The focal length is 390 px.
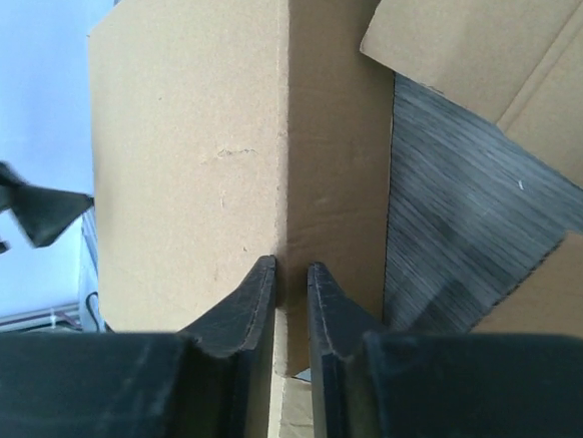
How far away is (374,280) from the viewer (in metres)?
0.178

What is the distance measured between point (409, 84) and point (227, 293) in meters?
0.121

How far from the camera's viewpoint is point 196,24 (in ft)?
0.594

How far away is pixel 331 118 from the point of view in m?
0.148

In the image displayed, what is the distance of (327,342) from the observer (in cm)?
7.0

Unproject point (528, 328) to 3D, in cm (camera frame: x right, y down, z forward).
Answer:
(5.8, 2.7, 9.4)

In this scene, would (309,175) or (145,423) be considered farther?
(309,175)

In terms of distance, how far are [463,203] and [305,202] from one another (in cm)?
6.2

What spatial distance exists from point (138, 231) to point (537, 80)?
0.235 metres

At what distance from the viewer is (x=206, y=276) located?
19.2cm

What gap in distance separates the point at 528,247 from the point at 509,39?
7.0 centimetres

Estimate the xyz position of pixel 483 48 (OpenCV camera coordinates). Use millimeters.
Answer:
(66, -59, 133)

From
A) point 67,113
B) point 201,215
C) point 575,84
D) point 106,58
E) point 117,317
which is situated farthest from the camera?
point 67,113

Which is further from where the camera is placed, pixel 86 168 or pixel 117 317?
pixel 86 168

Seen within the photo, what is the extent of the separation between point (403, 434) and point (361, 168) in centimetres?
13.9

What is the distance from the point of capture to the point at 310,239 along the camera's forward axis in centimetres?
14.8

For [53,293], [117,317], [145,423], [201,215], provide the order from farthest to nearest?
[53,293]
[117,317]
[201,215]
[145,423]

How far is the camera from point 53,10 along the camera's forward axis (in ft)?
1.698

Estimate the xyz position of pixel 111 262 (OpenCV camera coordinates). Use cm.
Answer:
(-14.6, 3.5, 32.2)

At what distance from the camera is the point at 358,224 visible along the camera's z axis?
0.541 ft

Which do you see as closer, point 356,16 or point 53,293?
point 356,16

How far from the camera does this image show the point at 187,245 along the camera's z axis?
0.206 metres

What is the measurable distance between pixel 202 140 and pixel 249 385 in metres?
0.141
